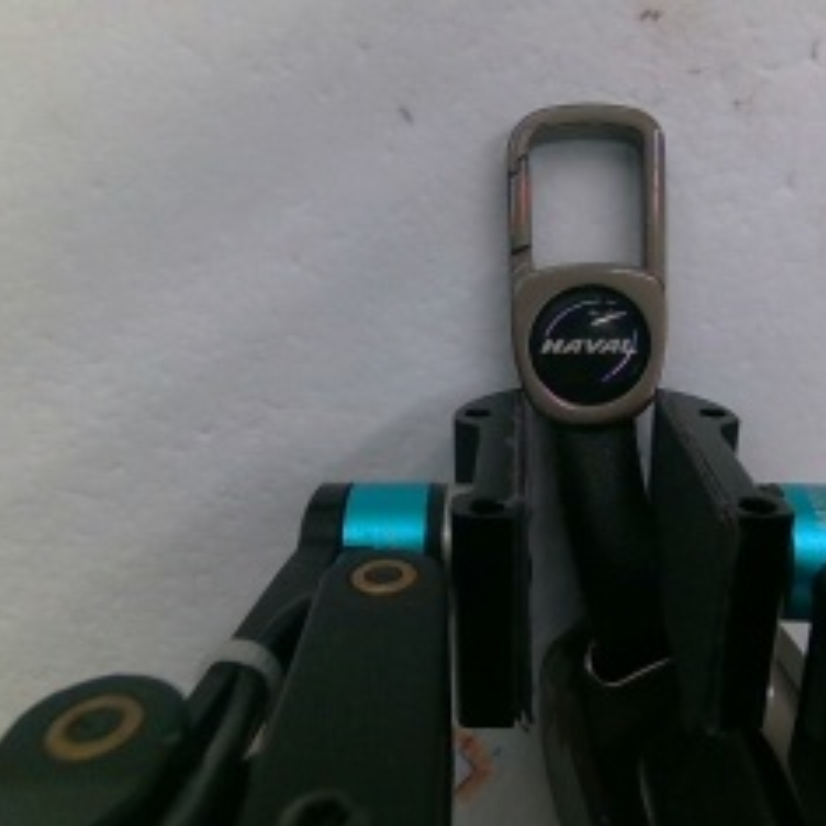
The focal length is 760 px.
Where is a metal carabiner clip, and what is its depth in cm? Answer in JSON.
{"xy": [589, 316], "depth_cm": 8.8}
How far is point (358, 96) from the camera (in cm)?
10.4
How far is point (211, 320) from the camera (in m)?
0.104
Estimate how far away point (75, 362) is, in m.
0.103
